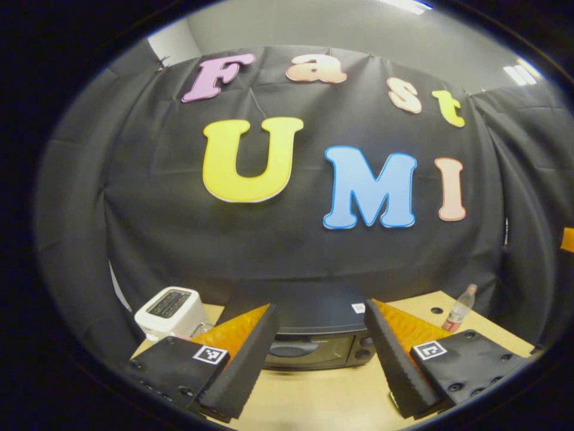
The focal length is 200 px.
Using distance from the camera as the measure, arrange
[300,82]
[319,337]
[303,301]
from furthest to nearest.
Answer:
1. [300,82]
2. [303,301]
3. [319,337]

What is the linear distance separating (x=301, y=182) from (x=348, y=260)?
353 millimetres

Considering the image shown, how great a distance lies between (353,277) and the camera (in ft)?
2.10

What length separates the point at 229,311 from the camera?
36.6cm

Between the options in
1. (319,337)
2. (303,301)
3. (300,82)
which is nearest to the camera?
(319,337)

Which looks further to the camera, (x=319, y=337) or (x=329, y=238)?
(x=329, y=238)

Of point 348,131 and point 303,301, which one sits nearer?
point 303,301

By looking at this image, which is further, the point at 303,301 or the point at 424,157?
the point at 424,157

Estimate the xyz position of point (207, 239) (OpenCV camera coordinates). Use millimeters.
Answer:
(-284, 92, 630)

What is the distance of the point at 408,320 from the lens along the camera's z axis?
8.7 centimetres

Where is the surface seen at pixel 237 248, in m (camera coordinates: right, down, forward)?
(-0.174, 0.127, 0.634)

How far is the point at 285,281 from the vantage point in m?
0.64

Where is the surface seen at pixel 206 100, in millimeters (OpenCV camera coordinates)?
(-356, -531, 608)

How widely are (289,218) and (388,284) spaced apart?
19.42 inches

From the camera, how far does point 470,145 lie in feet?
1.92

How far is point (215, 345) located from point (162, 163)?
30.20 inches

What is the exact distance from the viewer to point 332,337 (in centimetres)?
29.4

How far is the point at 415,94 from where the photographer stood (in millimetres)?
572

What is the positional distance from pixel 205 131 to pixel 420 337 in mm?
793

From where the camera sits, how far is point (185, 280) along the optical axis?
25.68 inches

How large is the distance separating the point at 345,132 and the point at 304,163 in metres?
0.21

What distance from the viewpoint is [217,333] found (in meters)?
0.09

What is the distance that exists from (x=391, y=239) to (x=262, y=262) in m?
0.48
